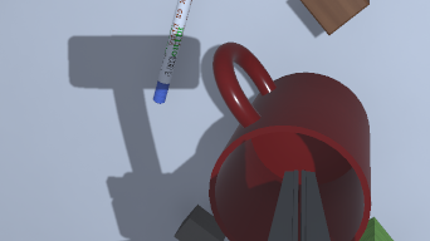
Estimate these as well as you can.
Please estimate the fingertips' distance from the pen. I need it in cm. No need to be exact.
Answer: 16 centimeters.
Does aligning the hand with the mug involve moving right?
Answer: Nope.
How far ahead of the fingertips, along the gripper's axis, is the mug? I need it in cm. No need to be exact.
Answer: 12 centimeters.
